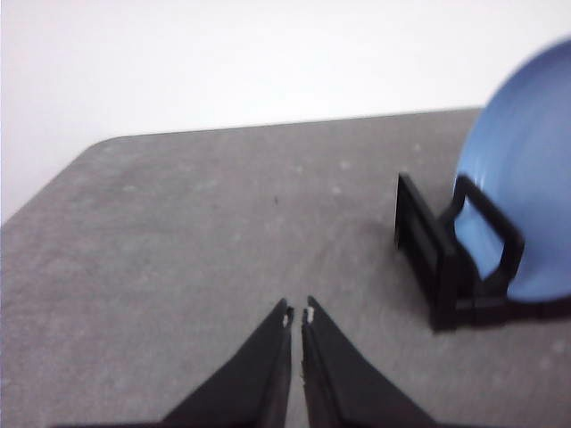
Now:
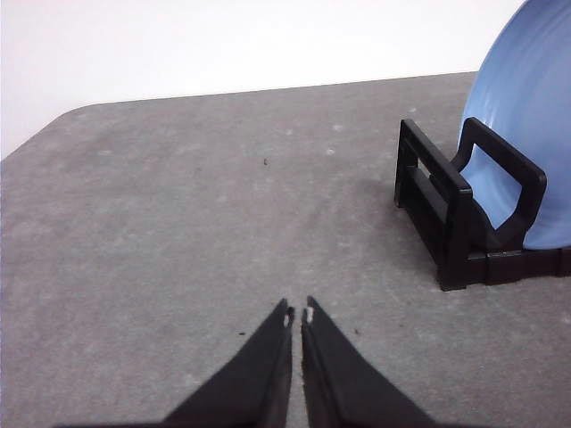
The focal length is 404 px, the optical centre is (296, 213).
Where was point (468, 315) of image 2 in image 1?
[456, 359]
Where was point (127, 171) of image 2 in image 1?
[150, 208]
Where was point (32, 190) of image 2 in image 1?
[64, 226]
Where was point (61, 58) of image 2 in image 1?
[89, 96]
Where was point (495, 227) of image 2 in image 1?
[482, 278]
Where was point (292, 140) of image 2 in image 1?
[301, 178]
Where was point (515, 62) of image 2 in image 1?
[504, 120]
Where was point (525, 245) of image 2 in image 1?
[508, 297]
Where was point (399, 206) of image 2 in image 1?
[398, 248]
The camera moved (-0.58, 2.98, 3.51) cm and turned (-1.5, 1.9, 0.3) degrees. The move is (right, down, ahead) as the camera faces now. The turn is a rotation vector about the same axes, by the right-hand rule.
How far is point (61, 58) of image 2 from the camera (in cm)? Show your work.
In image 1: (89, 96)
Lens distortion: small
With the camera's turn undone = (89, 96) rotated by (1.5, -1.9, -0.3) degrees = (69, 83)
Parallax in y = 83 - 58 = 25 px
Pixels from centre = 83 - 213 = -130 px
Depth = (focal length × move down - pixels from centre × move ahead) / parallax = (404 × 2.98 - (-130) × 3.51) / 25 = (1203.92 - (-456.3)) / 25 = 1660.22 / 25 = 66.4 cm
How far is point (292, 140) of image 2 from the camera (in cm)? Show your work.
In image 1: (301, 178)
Lens distortion: small
With the camera's turn undone = (301, 178) rotated by (1.5, -1.9, -0.3) degrees = (287, 167)
Parallax in y = 167 - 140 = 27 px
Pixels from centre = 167 - 213 = -46 px
Depth = (focal length × move down - pixels from centre × move ahead) / parallax = (404 × 2.98 - (-46) × 3.51) / 27 = (1203.92 - (-161.46)) / 27 = 1365.38 / 27 = 50.6 cm
